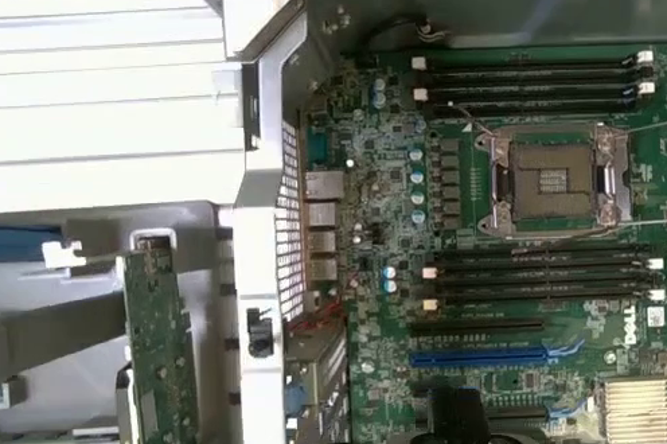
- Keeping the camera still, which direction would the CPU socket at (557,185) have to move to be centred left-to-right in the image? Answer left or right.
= left
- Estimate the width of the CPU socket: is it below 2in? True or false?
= false
